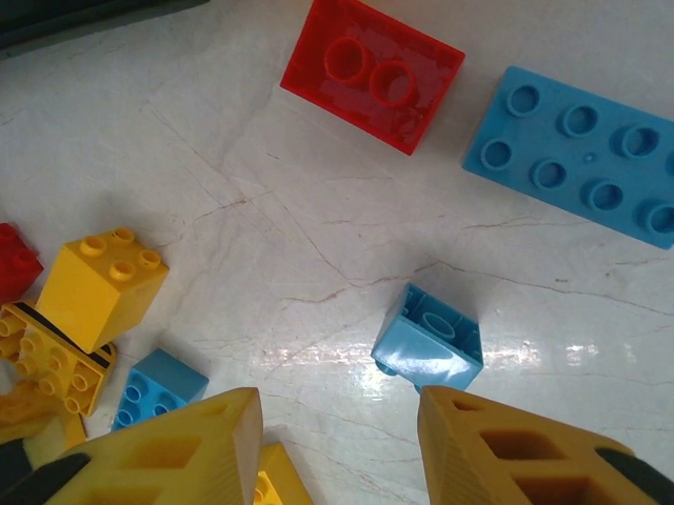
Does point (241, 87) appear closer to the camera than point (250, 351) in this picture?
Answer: yes
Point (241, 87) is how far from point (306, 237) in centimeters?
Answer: A string stretched from point (306, 237) to point (241, 87) would measure 6.3 centimeters.
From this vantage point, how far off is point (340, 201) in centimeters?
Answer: Relative to the camera, point (340, 201) sits at a depth of 16.0 centimeters.
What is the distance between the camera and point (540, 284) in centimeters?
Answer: In this image, the depth of point (540, 284) is roughly 14.8 centimeters.
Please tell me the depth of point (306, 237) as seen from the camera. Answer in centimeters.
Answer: From the lens, point (306, 237) is about 16.8 centimeters away.
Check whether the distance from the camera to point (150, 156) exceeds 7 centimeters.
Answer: yes
